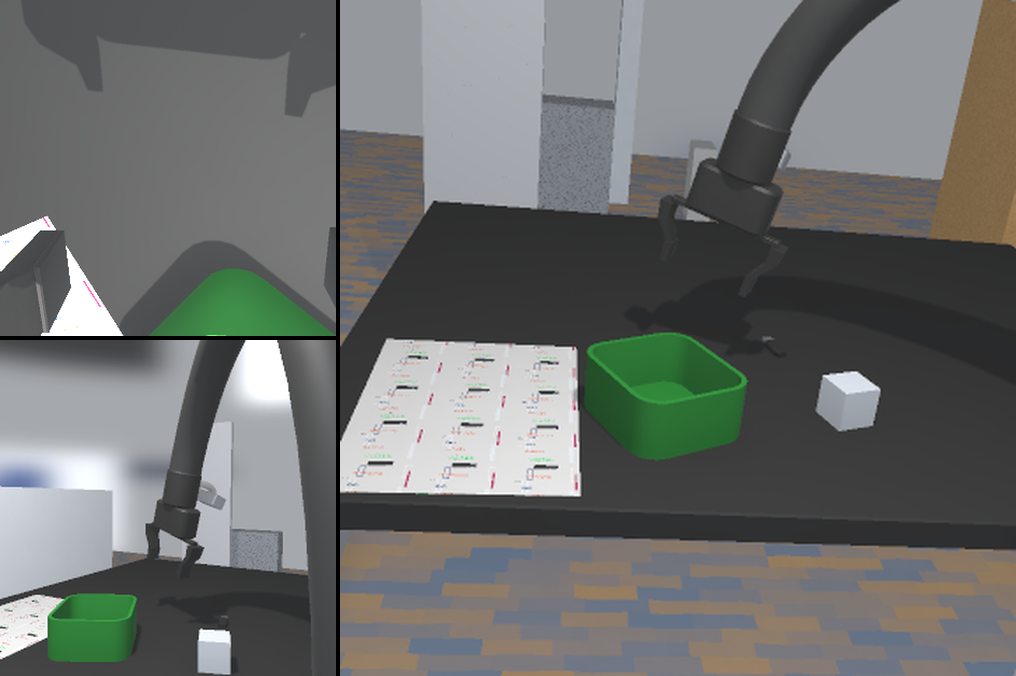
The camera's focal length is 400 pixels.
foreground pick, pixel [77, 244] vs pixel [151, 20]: Pixel [151, 20]
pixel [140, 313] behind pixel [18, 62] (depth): 4.2 centimeters
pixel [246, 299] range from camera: 22.7 centimeters
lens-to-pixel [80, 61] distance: 23.4 centimeters
